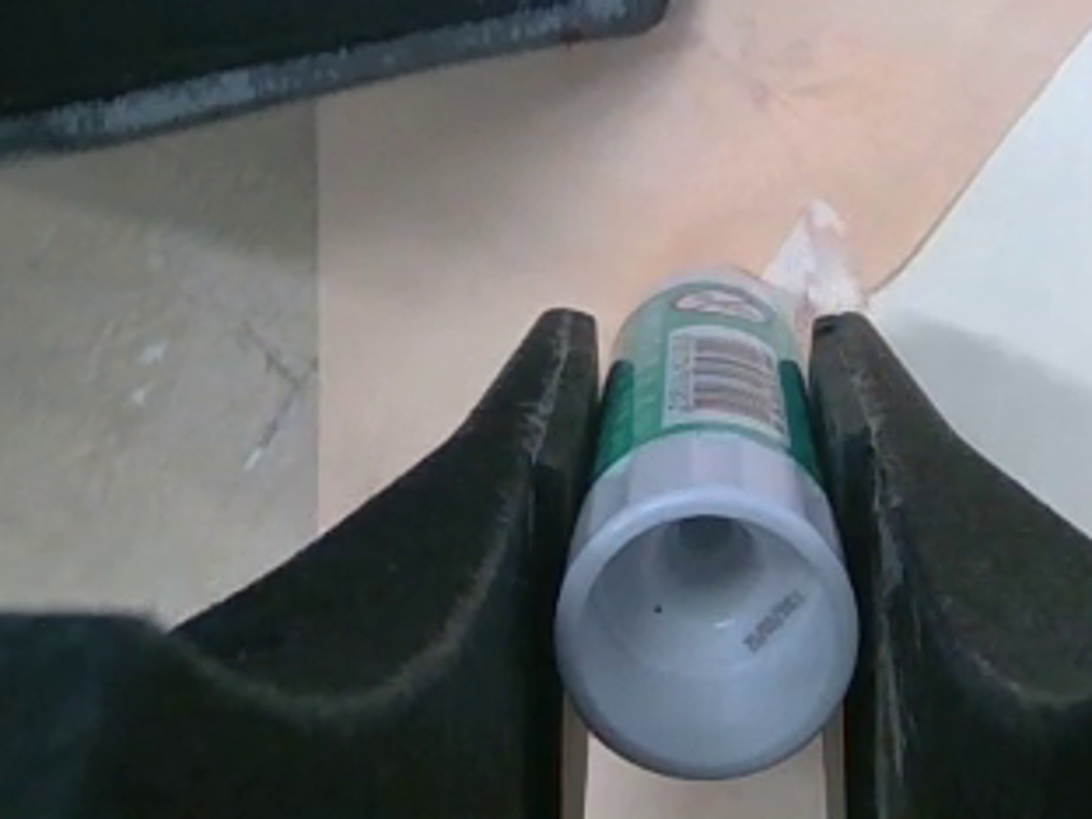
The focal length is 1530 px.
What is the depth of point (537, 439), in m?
0.12
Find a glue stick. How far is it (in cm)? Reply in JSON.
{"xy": [701, 617], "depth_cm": 10.3}
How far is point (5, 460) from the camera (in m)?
0.18
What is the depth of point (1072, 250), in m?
0.17
